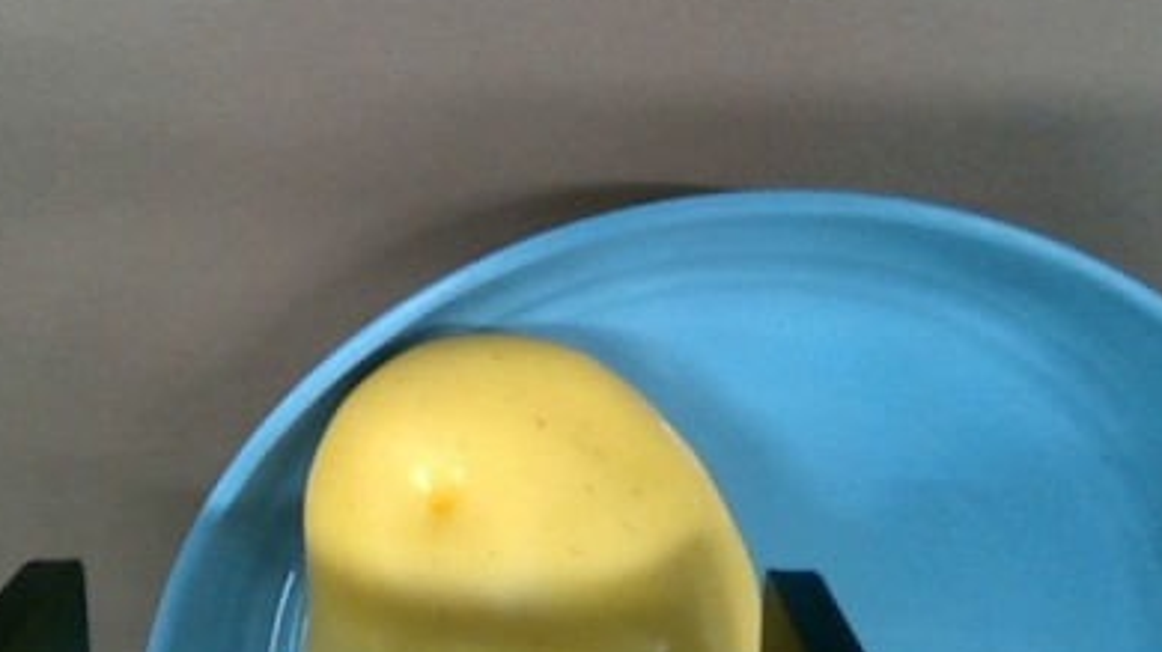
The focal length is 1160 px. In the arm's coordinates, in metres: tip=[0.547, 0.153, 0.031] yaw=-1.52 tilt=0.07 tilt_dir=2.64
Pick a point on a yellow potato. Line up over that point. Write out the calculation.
Yellow potato: at (522, 620)
Where the gripper would land: (435, 593)
Error right in the picture ≈ 0.013 m
Error up in the picture ≈ 0.004 m
Picture right, in the arm's axes = (cos(yaw), sin(yaw)) = (cos(-1.52), sin(-1.52)) = (0.051, -0.999)
Picture up, in the arm's axes = (-sin(yaw), cos(yaw)) = (0.999, 0.051)
Move = error right × picture right + error up × picture up = 0.013 × (0.051, -0.999) + 0.004 × (0.999, 0.051) = (0.005, -0.013) m
Goal = tip + move = (0.547, 0.153) + (0.005, -0.013) = (0.552, 0.140) m
Distance to move = √(0.005² + (-0.013)²) = 0.014 m
Lined up to begin with (within 0.02 m)? 0.014 < 0.02, so yes
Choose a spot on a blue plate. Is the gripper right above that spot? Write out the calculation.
Blue plate: at (1044, 471)
Where the gripper would land: (435, 593)
Error right in the picture ≈ 0.098 m
Error up in the picture ≈ 0.005 m
Picture right, in the arm's axes = (cos(yaw), sin(yaw)) = (cos(-1.52), sin(-1.52)) = (0.051, -0.999)
Picture up, in the arm's axes = (-sin(yaw), cos(yaw)) = (0.999, 0.051)
Move = error right × picture right + error up × picture up = 0.098 × (0.051, -0.999) + 0.005 × (0.999, 0.051) = (0.010, -0.098) m
Goal = tip + move = (0.547, 0.153) + (0.010, -0.098) = (0.557, 0.055) m
Distance to move = √(0.010² + (-0.098)²) = 0.099 m
Lined up (within 0.02 m)? 0.099 ≥ 0.02, so no
